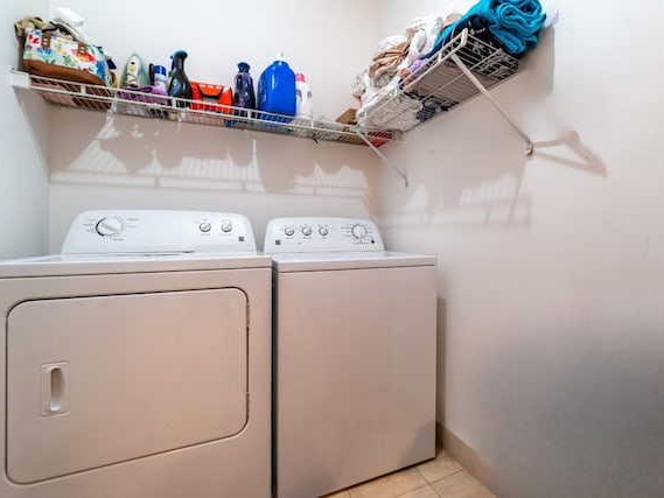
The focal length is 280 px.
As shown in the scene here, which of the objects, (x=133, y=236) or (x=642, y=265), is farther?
(x=133, y=236)

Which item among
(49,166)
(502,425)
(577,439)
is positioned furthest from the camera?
(49,166)

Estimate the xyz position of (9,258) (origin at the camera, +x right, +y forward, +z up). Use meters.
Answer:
(-1.22, 1.06, -0.04)

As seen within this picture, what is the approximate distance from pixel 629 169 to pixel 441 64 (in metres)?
0.65

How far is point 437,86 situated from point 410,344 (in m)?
1.11

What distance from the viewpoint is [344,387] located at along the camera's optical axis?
111cm

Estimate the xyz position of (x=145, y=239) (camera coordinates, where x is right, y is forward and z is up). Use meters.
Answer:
(-0.82, 1.23, 0.04)

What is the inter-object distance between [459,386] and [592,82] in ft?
4.02

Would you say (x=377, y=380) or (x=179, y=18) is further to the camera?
(x=179, y=18)

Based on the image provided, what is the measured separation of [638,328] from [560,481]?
568 mm

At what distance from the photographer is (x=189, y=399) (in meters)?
0.92

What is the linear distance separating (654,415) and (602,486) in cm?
28

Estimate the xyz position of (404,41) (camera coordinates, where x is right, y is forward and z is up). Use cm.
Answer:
(34, 132, 97)

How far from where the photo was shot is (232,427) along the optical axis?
0.97 m

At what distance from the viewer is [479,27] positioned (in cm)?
85

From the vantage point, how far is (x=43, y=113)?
1.29m

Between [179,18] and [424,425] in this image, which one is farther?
[179,18]

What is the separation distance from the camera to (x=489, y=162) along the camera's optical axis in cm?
116

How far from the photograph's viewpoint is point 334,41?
184 centimetres

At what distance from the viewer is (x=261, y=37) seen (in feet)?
5.46

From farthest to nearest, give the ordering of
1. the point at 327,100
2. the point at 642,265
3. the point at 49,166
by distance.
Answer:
the point at 327,100, the point at 49,166, the point at 642,265

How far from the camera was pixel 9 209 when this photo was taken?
3.42ft

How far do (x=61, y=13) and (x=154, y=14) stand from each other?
423mm
